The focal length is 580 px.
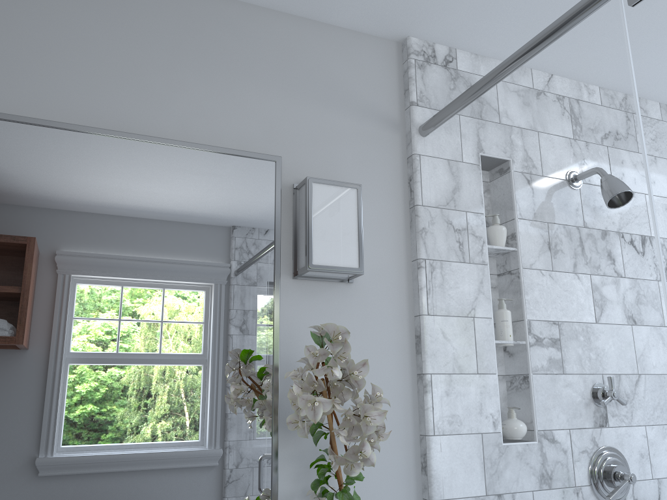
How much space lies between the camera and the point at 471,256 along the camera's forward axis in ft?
16.7

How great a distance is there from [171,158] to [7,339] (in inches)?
21.8

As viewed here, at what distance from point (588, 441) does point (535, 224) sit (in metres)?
1.87

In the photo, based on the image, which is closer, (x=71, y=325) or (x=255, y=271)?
(x=71, y=325)

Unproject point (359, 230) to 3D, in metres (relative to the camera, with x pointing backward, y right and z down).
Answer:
(-1.54, 0.07, -0.05)

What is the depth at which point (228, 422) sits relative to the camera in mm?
1356

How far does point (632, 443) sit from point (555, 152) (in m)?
2.56

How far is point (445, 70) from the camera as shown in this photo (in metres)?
1.86

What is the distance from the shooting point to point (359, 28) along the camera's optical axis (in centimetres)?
180

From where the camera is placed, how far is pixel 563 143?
204 inches

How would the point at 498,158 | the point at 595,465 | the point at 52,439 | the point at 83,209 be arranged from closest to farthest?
1. the point at 52,439
2. the point at 83,209
3. the point at 595,465
4. the point at 498,158

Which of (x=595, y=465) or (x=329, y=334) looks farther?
(x=595, y=465)

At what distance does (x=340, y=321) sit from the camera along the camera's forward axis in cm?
156

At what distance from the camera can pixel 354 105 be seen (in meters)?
1.74

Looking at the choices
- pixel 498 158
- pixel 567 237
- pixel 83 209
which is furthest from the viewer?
pixel 498 158

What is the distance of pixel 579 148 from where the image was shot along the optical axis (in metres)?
5.11

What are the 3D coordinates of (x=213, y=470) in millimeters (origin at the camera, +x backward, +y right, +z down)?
(-1319, -274, 503)

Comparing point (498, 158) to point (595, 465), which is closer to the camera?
point (595, 465)

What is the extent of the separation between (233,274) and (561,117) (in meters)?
4.66

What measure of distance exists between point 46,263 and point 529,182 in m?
4.59

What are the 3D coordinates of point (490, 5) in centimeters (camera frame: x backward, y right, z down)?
(-169, 46, -72)

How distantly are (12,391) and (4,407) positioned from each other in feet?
0.11

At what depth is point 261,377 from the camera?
1411 millimetres
